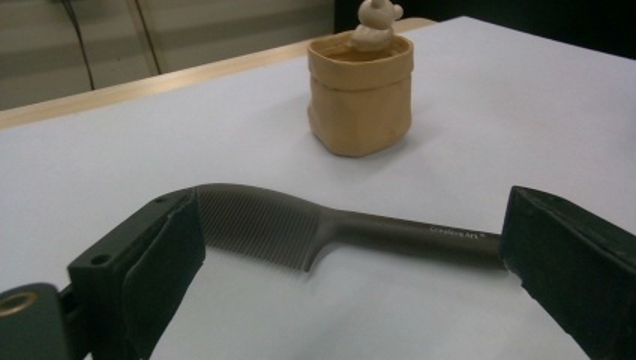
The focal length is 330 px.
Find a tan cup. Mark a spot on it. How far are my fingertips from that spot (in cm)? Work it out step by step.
Where the fingertips would meet: at (345, 201), depth ≈ 11.4 cm
Tan cup: at (359, 111), depth ≈ 23.1 cm
Ahead = object depth − fingertip depth = 23.1 − 11.4 = 11.7 cm
Right of the fingertips ≈ 1.9 cm
Down from the fingertips ≈ -5.6 cm
Distance = √(ahead² + right² + down²) = √(11.7² + 1.9² + (-5.6)²) = 13.1 cm
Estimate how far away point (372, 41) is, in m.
0.245
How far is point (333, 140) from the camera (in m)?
0.251
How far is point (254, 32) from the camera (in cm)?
152.2
